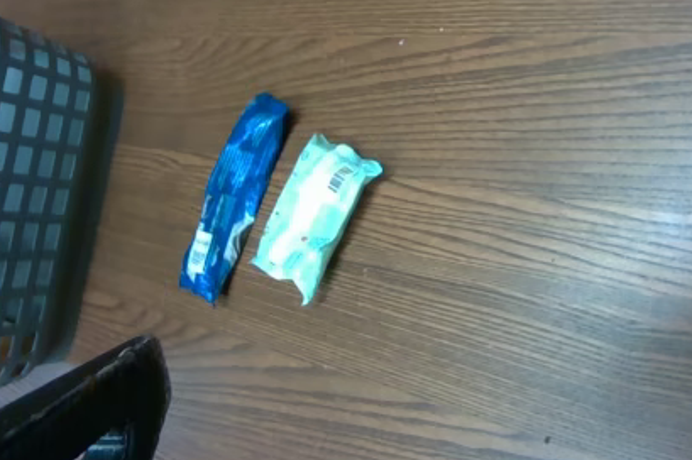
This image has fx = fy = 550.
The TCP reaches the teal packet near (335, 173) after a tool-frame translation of 7.8 centimeters left, 11.8 centimeters down and 32.6 centimeters forward.
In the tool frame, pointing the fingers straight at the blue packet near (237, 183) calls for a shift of 17.5 centimeters left and 14.9 centimeters down.
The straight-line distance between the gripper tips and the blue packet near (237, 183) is 43.4 centimeters.
